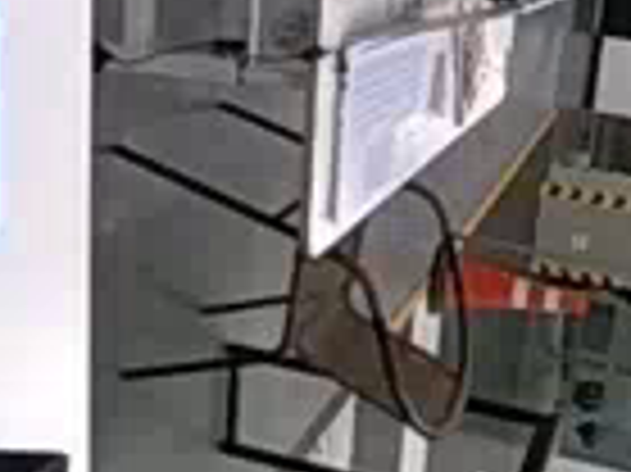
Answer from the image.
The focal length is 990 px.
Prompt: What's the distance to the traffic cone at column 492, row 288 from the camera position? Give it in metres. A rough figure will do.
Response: It's 4.88 metres away.

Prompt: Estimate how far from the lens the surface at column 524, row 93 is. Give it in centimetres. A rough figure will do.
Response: Somewhere near 716 centimetres.

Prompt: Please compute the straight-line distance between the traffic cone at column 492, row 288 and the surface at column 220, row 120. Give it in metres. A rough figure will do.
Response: Just about 2.66 metres.

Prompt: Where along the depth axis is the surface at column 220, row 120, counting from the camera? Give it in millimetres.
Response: Looks like 2531 millimetres.

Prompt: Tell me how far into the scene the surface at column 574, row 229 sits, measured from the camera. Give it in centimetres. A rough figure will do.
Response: Estimated at 826 centimetres.

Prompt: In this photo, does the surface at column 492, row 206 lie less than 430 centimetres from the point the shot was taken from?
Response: No.

